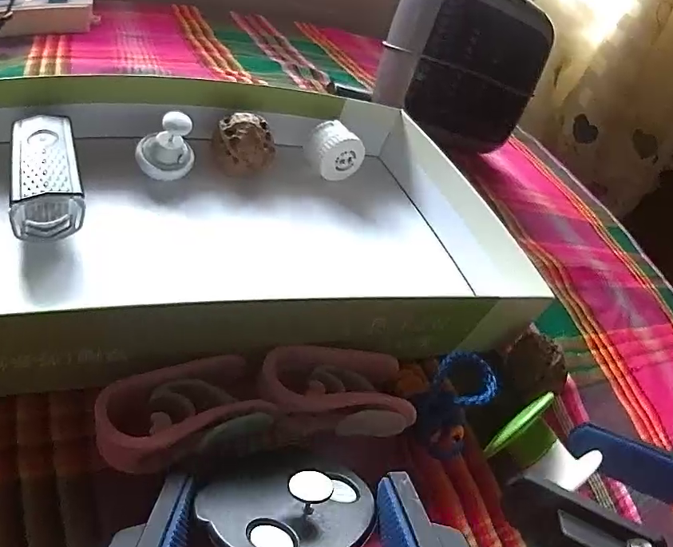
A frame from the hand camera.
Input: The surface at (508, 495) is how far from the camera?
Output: 13cm
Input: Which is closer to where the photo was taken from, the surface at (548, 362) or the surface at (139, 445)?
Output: The surface at (139, 445)
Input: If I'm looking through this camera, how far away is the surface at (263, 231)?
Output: 20cm
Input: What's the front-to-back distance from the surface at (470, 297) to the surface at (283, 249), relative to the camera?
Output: 4cm
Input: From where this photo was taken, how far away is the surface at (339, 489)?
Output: 11cm
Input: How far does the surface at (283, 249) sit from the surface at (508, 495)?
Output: 13cm
